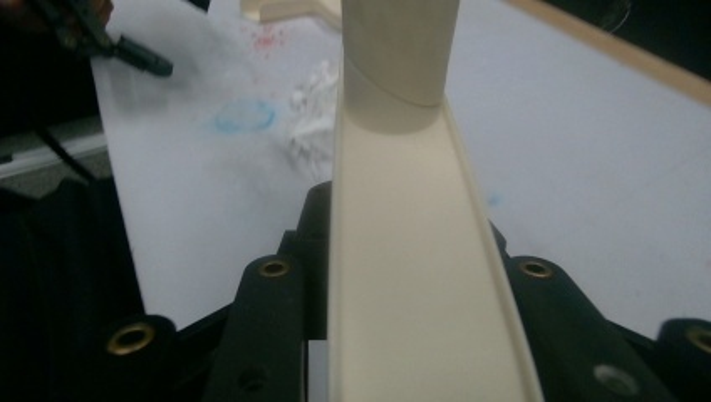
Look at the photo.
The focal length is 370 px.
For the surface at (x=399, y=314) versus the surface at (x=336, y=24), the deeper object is the surface at (x=336, y=24).
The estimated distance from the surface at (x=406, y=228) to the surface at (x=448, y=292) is 1.7 cm.
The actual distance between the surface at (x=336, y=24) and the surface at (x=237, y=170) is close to 23.1 cm.
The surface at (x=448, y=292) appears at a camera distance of 6.9 cm.
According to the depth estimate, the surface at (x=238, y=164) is 27.0 cm from the camera.
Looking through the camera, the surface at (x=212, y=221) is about 23.7 cm away.
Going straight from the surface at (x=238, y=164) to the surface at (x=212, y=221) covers 5.3 cm.
